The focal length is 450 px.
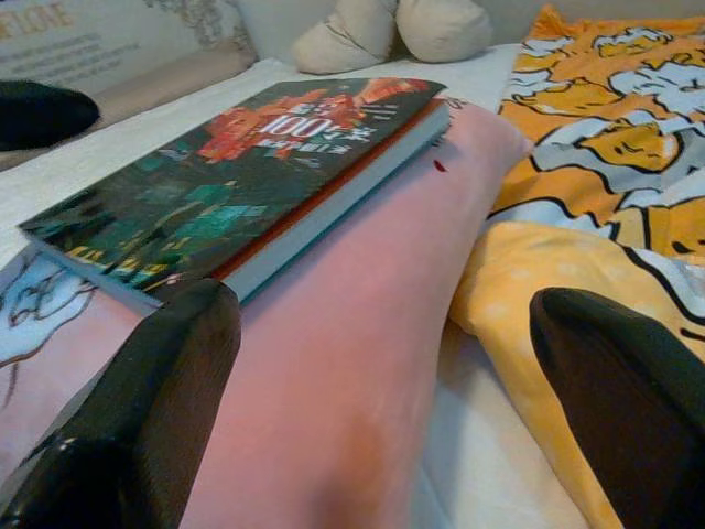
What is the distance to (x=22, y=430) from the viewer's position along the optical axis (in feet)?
0.561

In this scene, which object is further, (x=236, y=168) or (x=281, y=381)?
(x=236, y=168)

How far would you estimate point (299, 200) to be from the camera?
193 mm

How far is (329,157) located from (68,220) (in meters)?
0.137

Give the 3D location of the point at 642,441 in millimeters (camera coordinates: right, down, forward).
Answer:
(44, 26, 68)

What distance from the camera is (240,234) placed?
180mm

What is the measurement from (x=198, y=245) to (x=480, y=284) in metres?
0.162

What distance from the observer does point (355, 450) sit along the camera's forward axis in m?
0.154

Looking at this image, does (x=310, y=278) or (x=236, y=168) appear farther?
(x=236, y=168)

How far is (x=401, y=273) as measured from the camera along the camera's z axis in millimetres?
204

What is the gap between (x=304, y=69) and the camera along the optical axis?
1.110 m

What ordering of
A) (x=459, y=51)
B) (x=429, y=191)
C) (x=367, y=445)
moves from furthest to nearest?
(x=459, y=51) > (x=429, y=191) > (x=367, y=445)

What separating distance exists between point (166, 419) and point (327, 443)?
3.86 inches

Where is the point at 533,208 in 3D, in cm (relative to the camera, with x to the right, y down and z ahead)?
(15.2, -4.7, 37.5)

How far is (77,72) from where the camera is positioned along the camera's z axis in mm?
943

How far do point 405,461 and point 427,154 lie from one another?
17.1 centimetres

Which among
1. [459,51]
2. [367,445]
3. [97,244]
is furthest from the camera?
[459,51]

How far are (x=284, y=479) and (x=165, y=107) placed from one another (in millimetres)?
1055

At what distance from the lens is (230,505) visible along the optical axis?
0.461 ft

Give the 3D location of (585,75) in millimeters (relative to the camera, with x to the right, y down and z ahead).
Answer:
(376, -306, 720)

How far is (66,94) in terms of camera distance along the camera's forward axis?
194 mm

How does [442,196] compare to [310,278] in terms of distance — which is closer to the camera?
[310,278]
